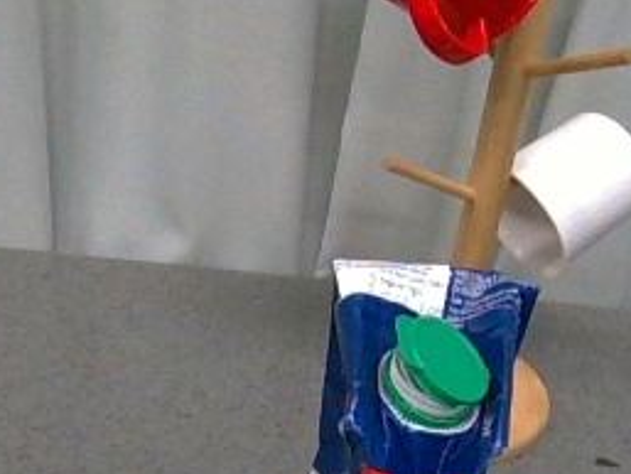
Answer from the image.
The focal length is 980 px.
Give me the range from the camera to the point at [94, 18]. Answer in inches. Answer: 26.0
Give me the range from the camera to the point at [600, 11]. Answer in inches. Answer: 25.0
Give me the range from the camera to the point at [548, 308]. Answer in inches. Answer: 28.9
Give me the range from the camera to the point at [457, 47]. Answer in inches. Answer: 17.5
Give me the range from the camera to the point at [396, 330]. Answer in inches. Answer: 11.2
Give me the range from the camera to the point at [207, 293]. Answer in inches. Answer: 27.3
